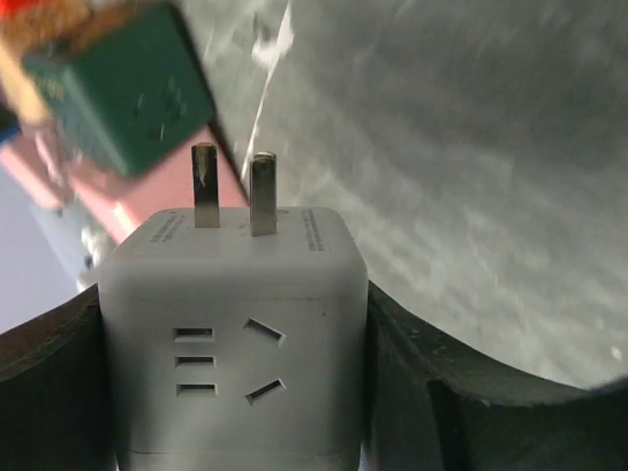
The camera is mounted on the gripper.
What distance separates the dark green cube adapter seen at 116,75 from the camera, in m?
0.200 metres
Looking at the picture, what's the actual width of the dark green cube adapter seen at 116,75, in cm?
6.7 centimetres
